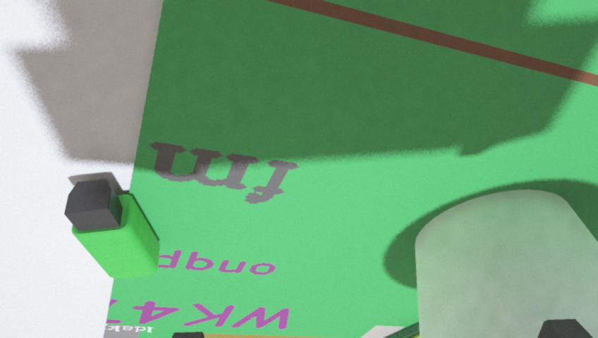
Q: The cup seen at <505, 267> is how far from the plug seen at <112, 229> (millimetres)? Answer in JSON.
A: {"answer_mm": 129}
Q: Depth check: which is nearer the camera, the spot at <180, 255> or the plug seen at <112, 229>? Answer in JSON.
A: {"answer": "plug seen at <112, 229>"}
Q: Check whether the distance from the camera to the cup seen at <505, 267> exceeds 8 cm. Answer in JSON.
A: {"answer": true}
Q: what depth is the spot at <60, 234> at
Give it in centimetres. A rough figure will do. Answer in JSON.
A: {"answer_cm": 19}
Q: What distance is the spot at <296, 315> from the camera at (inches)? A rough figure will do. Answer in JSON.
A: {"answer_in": 11}
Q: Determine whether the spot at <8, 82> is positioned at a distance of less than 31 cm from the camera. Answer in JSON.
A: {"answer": true}
